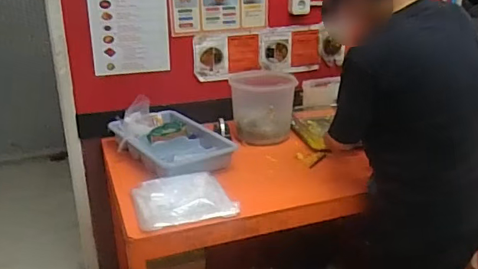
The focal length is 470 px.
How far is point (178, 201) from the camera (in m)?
1.34
